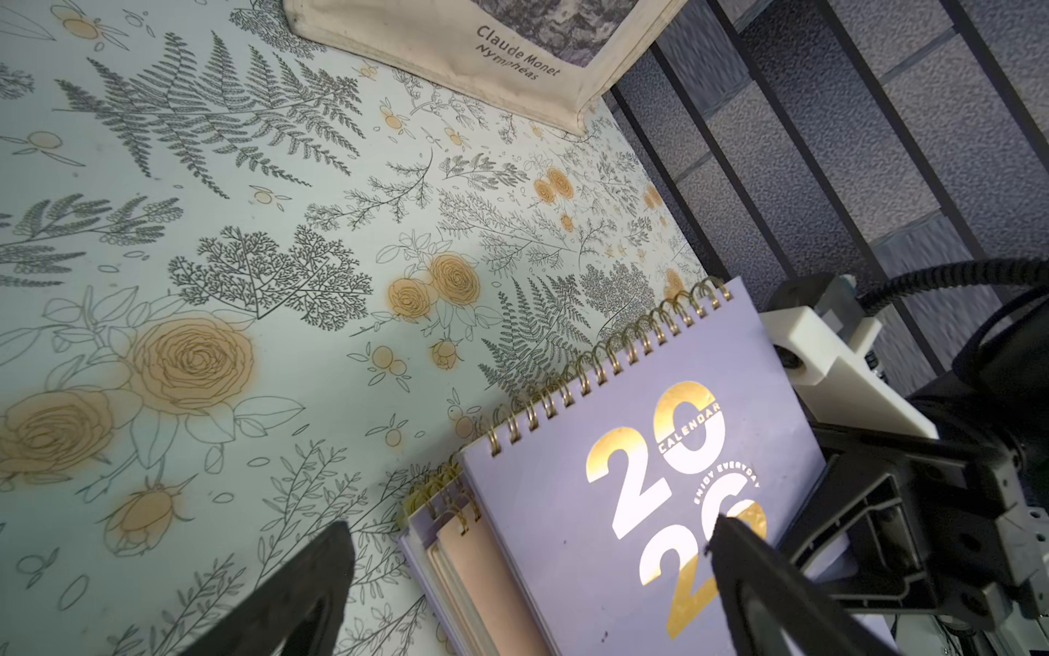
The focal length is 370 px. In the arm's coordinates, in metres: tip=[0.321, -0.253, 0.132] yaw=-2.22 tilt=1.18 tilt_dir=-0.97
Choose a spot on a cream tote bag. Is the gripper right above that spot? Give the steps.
Cream tote bag: pixel (533, 56)
Spot straight below the gripper: (383, 562)
Offset right in the image ~ 0.030 m
Offset up in the image ~ 0.383 m
Image right, in the arm's axes = (cos(yaw), sin(yaw)) = (cos(-2.22), sin(-2.22)) = (-0.605, -0.797)
Image up, in the arm's axes = (-sin(yaw), cos(yaw)) = (0.797, -0.605)
Move = offset right * image right + offset up * image up = 0.030 * (-0.605, -0.797) + 0.383 * (0.797, -0.605) = (0.287, -0.256) m
Target = tip + move = (0.321, -0.253) + (0.287, -0.256) = (0.608, -0.509) m
Distance to move = sqrt(0.287**2 + (-0.256)**2) = 0.385 m
Lined up (within 0.02 m)? 0.385 >= 0.02, so no
